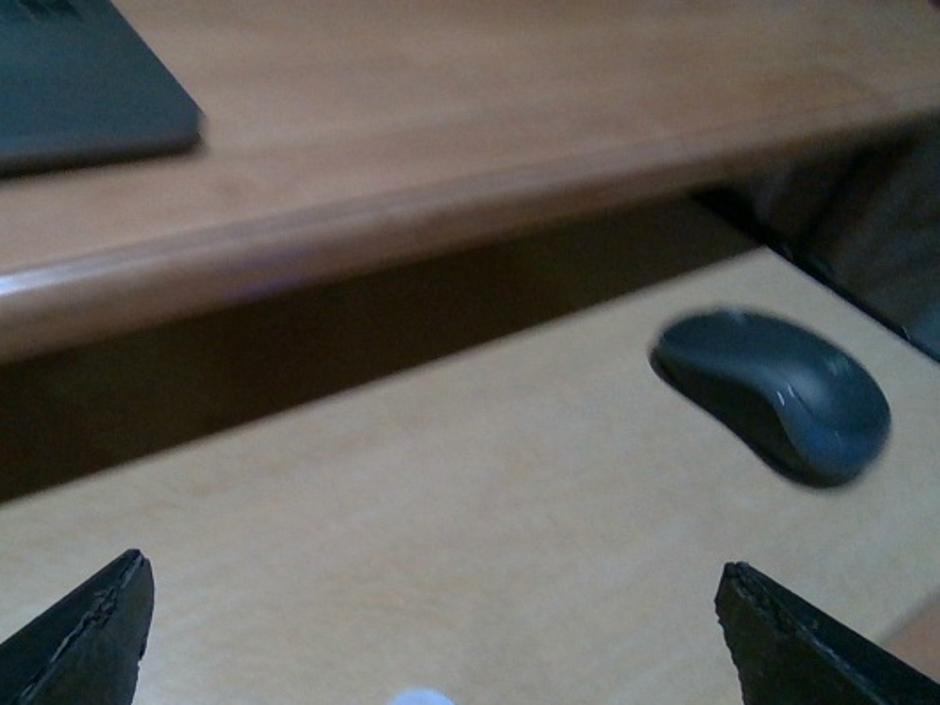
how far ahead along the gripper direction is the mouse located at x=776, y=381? Roughly 6.6 in.
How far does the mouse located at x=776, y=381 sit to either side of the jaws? Should be 5.8 in right.
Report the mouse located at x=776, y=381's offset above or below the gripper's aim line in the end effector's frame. You'd move 1.9 in down.
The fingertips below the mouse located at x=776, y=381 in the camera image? Yes.
